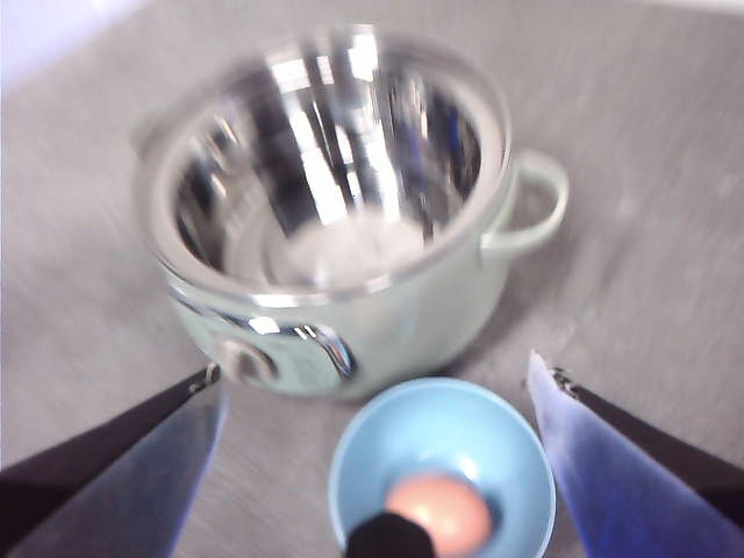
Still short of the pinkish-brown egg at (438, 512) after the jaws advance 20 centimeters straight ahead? nope
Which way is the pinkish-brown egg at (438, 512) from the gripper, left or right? right
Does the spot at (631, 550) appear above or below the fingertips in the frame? below
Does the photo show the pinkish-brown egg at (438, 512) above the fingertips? nope
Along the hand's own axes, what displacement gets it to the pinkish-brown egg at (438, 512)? right by 3.2 centimeters, down by 15.6 centimeters and forward by 11.1 centimeters
